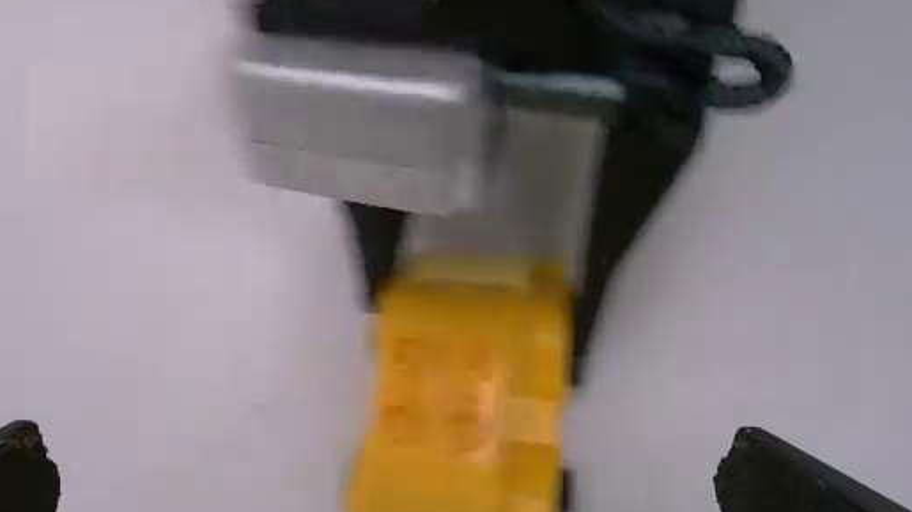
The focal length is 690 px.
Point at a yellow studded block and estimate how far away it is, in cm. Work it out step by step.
Pixel: (457, 473)
Edges: (372, 425), (559, 438)
Apparent span = √((559 − 372)² + (438 − 425)²) = 187 px
True span ≈ 4.6 cm
Depth = focal length × true span / apparent span = 690 × 4.6 / 187 = 17.0 cm
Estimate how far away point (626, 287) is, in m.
0.20
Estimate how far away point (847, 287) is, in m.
0.19
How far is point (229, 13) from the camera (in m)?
0.28
